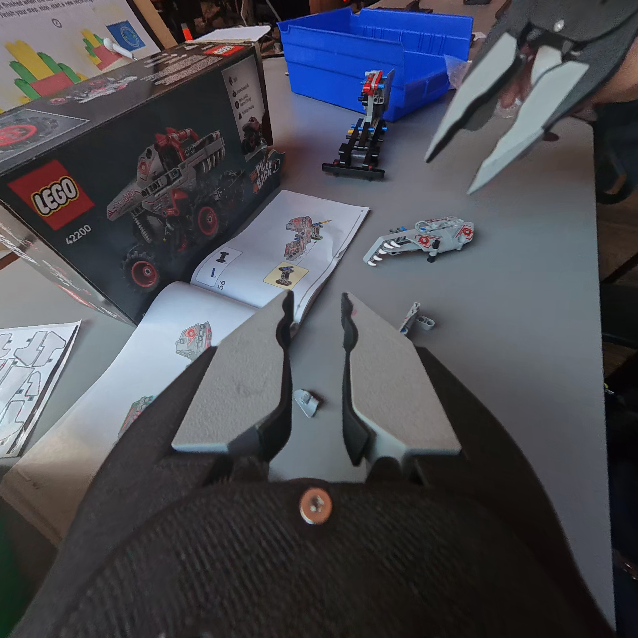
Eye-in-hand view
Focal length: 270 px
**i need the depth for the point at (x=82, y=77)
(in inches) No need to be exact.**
11 in

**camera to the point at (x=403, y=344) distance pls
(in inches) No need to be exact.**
4 in

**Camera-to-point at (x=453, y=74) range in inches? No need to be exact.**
18 in

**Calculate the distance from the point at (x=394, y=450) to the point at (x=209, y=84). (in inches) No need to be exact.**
12 in

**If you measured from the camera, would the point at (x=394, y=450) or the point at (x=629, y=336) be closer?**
the point at (x=394, y=450)

